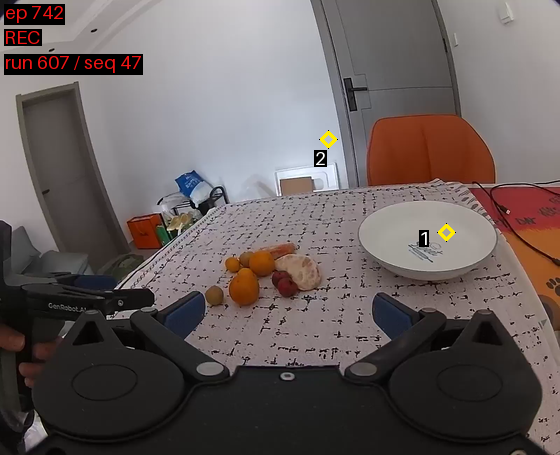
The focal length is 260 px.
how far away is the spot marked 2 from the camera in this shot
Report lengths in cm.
173.6 centimetres
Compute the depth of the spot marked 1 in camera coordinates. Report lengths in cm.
35.5 centimetres
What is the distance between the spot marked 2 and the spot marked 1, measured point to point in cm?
152.4 centimetres
